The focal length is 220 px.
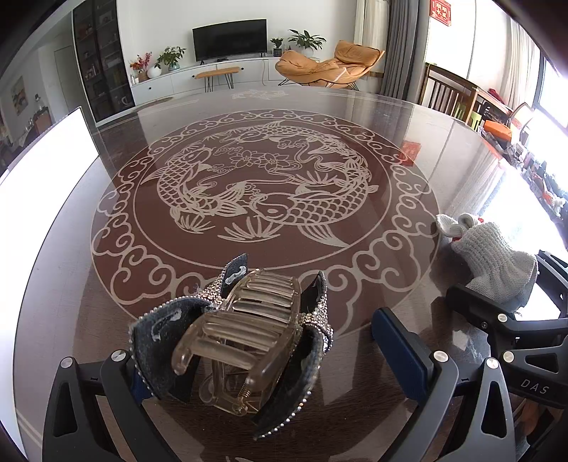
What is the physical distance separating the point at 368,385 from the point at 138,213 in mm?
210

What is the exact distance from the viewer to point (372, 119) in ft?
0.949

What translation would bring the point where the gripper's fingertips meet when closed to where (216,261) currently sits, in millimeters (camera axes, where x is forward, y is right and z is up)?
(4, -39, 25)

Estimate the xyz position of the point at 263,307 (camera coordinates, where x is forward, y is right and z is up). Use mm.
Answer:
(83, -6, -24)

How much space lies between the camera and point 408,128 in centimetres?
28.3

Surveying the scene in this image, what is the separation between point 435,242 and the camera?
0.466 ft

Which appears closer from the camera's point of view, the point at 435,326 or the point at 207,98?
the point at 435,326

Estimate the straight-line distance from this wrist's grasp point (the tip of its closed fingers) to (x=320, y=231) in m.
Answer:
0.057

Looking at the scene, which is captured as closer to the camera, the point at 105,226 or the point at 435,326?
the point at 435,326

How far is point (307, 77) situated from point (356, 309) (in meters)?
1.735

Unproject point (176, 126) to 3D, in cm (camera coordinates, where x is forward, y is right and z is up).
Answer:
(27.5, -15.7, 18.5)

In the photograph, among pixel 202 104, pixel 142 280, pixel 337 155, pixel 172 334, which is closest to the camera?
pixel 172 334

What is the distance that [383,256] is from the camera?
13.5 centimetres

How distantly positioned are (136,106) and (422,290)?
338.0cm

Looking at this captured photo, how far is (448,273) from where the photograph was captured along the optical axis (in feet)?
0.413

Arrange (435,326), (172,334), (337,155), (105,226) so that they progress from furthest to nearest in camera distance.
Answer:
(337,155), (105,226), (435,326), (172,334)

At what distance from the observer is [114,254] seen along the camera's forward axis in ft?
0.451

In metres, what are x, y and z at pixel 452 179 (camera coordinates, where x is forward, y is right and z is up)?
(0.200, 0.219, 0.084)

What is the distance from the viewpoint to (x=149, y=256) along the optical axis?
5.38 inches

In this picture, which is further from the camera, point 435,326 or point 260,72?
point 260,72

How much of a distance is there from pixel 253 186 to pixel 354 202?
0.084 meters

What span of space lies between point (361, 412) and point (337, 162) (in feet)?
0.673

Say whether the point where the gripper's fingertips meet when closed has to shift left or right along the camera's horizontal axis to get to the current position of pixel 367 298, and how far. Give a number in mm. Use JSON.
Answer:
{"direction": "right", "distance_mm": 53}

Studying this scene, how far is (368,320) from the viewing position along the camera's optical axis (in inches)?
4.36

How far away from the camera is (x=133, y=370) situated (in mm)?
60

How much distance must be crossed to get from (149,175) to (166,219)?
0.083m

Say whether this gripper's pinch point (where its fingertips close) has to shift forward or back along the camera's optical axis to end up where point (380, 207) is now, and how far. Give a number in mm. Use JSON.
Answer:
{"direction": "forward", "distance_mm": 33}
